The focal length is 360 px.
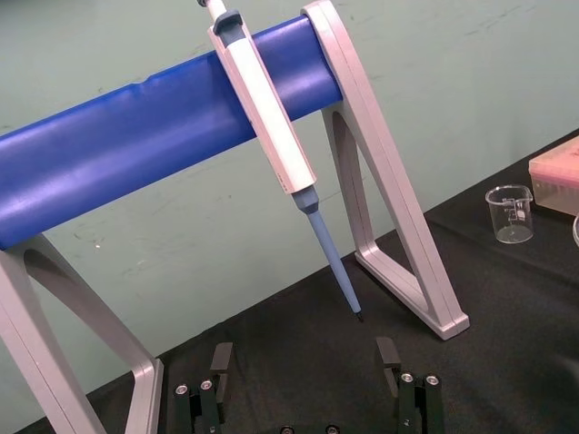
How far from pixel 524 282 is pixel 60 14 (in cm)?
68.4

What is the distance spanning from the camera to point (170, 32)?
0.58 metres

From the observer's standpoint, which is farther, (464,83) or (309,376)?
(464,83)

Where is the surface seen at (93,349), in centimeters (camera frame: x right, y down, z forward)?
(-36.3, 24.5, 66.3)

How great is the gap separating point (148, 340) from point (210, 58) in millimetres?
594

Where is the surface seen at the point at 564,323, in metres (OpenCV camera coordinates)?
(0.186, 0.073, 0.241)

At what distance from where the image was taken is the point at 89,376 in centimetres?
68.1

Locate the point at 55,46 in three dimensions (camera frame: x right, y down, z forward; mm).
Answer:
(-351, -257, 539)

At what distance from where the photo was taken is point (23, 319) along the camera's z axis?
23.5cm

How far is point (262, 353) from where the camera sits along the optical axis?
342mm

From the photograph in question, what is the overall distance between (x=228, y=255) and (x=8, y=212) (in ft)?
1.51

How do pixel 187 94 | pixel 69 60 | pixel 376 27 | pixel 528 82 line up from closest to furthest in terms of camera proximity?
pixel 187 94
pixel 69 60
pixel 376 27
pixel 528 82

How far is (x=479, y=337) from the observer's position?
0.26 m

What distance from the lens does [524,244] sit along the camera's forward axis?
1.052 feet

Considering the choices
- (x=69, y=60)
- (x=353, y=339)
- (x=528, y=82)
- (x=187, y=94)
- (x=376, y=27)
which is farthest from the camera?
(x=528, y=82)

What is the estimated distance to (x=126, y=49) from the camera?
56.8cm

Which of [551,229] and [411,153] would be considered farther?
[411,153]

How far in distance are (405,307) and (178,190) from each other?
0.45m

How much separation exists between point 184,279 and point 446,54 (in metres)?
0.68

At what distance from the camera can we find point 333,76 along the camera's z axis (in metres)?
0.26

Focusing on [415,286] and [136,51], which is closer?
[415,286]

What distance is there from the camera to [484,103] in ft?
2.56

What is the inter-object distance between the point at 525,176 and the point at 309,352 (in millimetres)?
325
